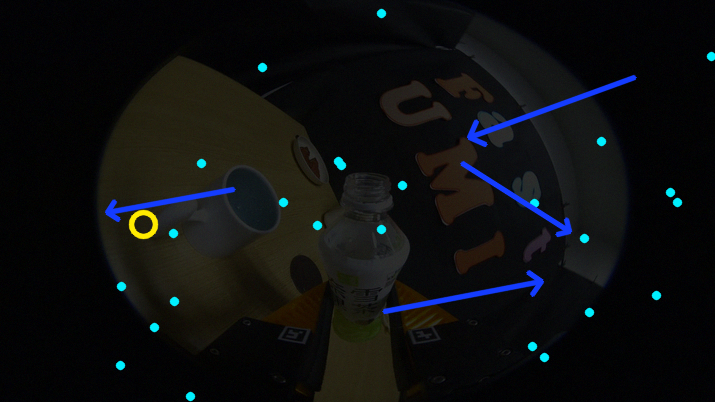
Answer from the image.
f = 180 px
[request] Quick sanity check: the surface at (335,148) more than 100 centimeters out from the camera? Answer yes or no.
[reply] No
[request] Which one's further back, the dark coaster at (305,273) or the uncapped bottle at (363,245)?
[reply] The dark coaster
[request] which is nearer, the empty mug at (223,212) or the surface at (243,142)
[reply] The empty mug at (223,212)
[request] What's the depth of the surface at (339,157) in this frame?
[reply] Approximately 77.5 centimeters
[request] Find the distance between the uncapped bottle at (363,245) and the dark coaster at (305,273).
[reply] Approximately 27.9 centimeters
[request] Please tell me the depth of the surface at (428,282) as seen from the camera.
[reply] Approximately 75.5 centimeters
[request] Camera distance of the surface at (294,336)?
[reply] Approximately 6.2 centimeters
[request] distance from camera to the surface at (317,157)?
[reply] Approximately 68.5 centimeters
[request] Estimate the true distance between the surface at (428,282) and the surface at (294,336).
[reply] Approximately 83.9 centimeters
